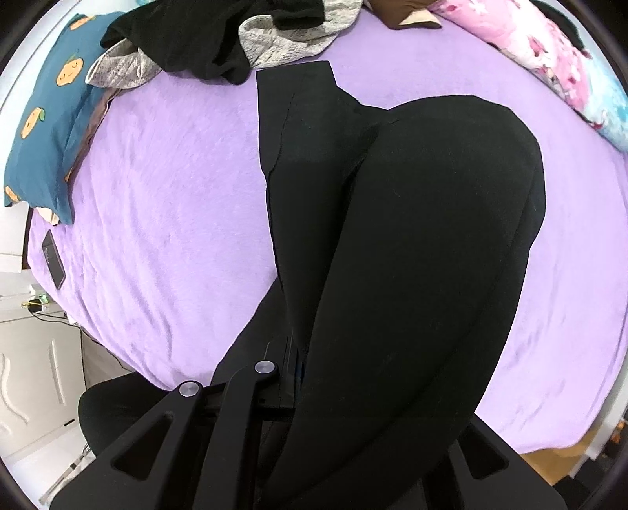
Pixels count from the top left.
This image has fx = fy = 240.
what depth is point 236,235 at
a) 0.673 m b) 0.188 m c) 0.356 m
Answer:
c) 0.356 m
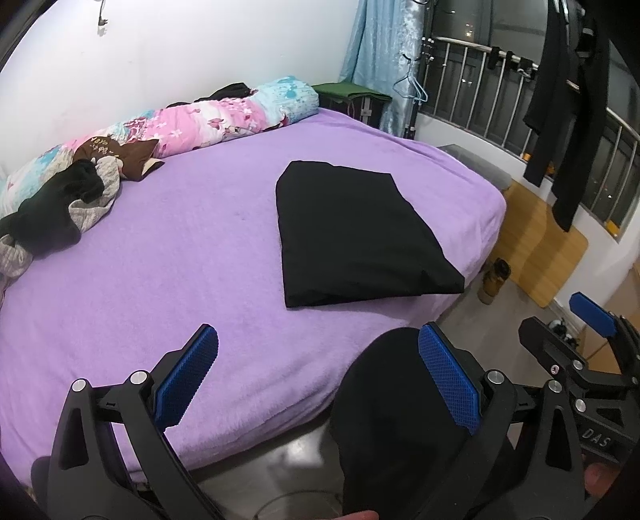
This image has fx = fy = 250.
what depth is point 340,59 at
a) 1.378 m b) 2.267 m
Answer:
a) 1.378 m
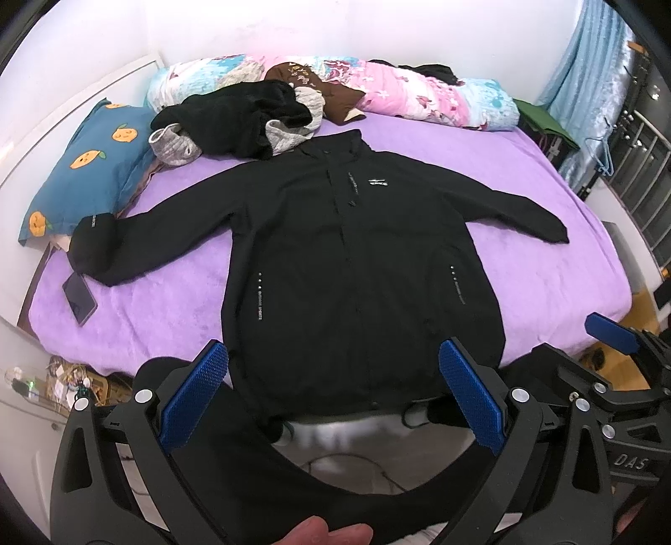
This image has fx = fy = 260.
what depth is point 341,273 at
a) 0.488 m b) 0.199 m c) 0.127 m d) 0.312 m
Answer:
a) 0.488 m
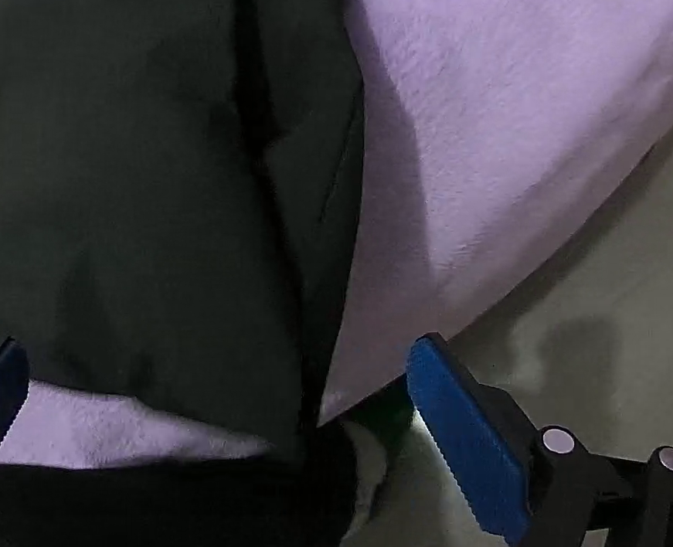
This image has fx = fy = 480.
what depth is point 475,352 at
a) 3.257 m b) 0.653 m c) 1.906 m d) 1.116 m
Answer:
b) 0.653 m
